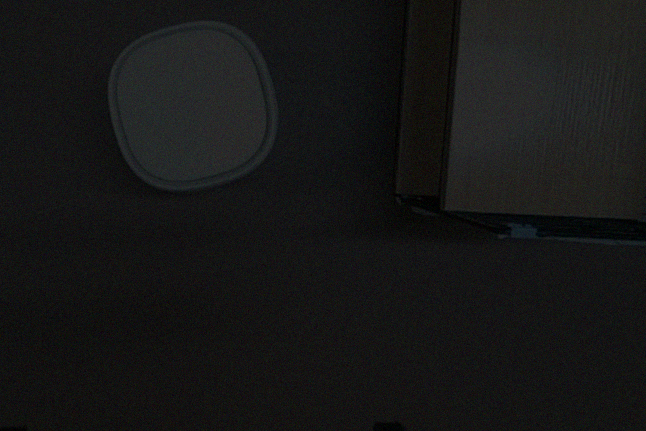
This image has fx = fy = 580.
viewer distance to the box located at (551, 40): 42.0cm.
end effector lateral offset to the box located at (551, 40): 23.3cm right.
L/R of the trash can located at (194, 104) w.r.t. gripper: Left.
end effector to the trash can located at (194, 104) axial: 32.0cm.
